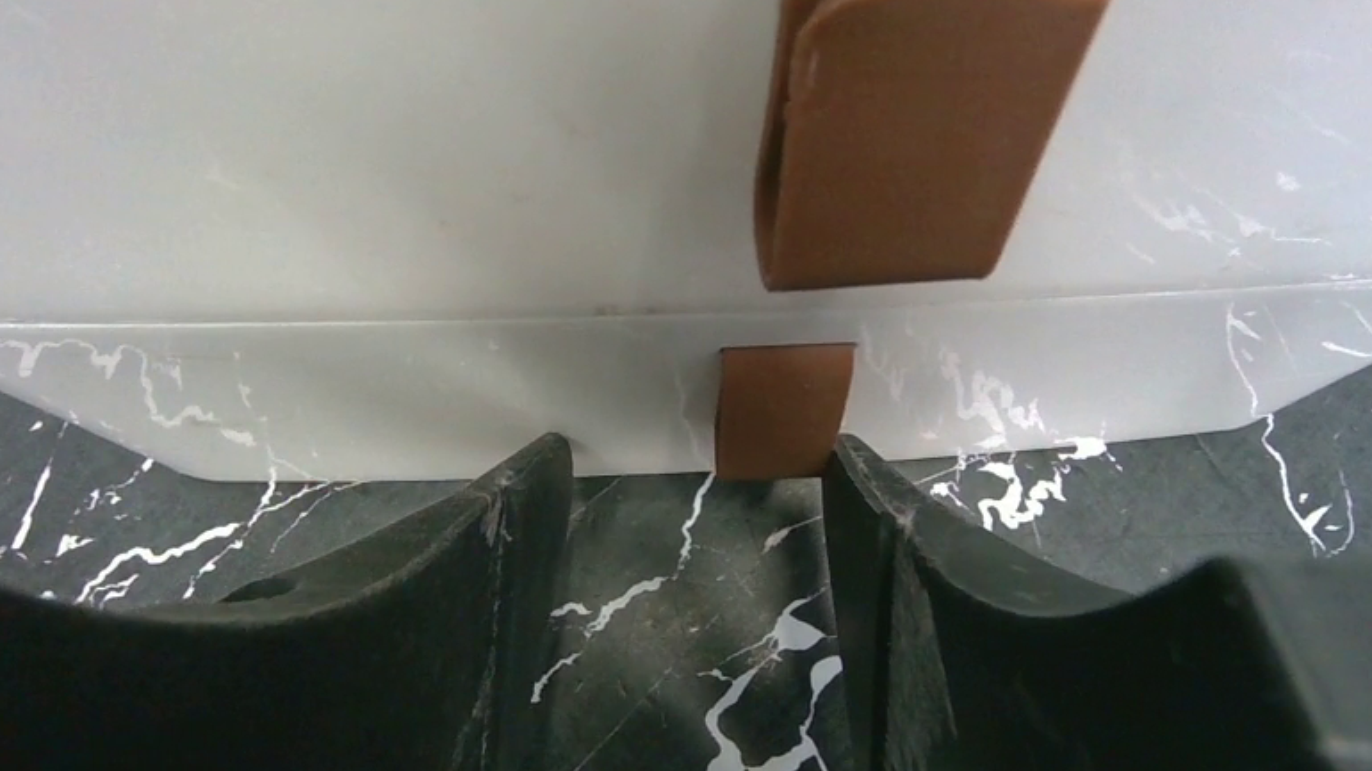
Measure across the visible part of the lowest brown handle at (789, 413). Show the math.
Real span: about 2.1 cm
Edges: (717, 413), (843, 413)
Apparent span = 843 - 717 = 126 px
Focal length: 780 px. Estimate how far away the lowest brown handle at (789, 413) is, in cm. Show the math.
Distance = focal length * real span / apparent span = 780 * 2.1 / 126 = 13.0 cm
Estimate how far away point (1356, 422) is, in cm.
18.5
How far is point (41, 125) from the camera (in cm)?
7.7
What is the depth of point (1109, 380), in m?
0.140
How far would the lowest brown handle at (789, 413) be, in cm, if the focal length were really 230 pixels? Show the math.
Distance = focal length * real span / apparent span = 230 * 2.1 / 126 = 3.8 cm
